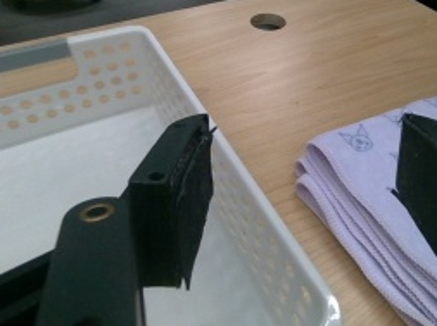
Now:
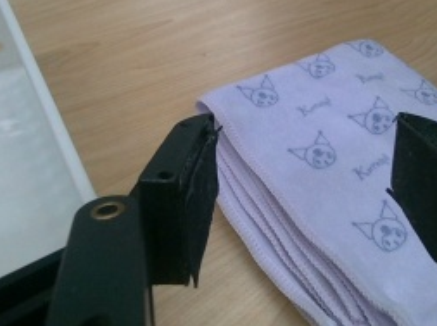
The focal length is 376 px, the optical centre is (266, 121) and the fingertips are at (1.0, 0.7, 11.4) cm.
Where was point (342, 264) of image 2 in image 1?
out of view
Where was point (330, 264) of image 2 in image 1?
[435, 284]
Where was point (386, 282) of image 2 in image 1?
out of view
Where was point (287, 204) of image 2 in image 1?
[393, 232]
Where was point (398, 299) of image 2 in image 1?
out of view
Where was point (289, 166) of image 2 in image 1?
[390, 201]
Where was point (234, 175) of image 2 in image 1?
[342, 206]
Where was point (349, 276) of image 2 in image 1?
out of view
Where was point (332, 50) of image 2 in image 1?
[413, 106]
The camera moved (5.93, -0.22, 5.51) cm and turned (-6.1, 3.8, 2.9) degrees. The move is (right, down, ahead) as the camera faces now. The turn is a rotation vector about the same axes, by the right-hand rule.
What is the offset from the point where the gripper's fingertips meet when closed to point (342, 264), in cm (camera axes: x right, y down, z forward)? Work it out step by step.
Match in image 1: out of view, so can't triangulate
Estimated depth ≈ 18.1 cm
Right of the camera = (x - centre x) × depth / focal length = (342 - 266) × 18.1 / 376 = 3.7 cm
Down from the camera = (y - centre y) × depth / focal length = (264 - 121) × 18.1 / 376 = 6.9 cm
Offset = (right, down, depth) - fingertips = (3.7, 6.9, 18.1) - (1.0, 0.7, 11.4) = (2.7, 6.2, 6.7) cm
Would the fingertips close on that exact spot? no
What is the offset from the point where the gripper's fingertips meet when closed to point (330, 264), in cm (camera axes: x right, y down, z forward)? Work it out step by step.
Match in image 1: (435, 284)
Lens distortion: small
Corrected for the turn = (435, 284) rotated by (6.1, -3.8, -2.9) degrees = (407, 227)
Disparity in x = 407 - 330 = 77 px
Pixels from centre = 407 - 266 = 141 px
Depth = (focal length × move right - pixels from centre × move ahead) / disparity = (376 × 5.93 - 141 × 5.51) / 77 = (2229.68 - 776.91) / 77 = 1452.77 / 77 = 18.9 cm
Right of the camera = (x - centre x) × depth / focal length = (330 - 266) × 18.9 / 376 = 3.2 cm
Down from the camera = (y - centre y) × depth / focal length = (264 - 121) × 18.9 / 376 = 7.2 cm
Offset = (right, down, depth) - fingertips = (3.2, 7.2, 18.9) - (1.0, 0.7, 11.4) = (2.2, 6.5, 7.5) cm
Would the fingertips close on that exact spot? no
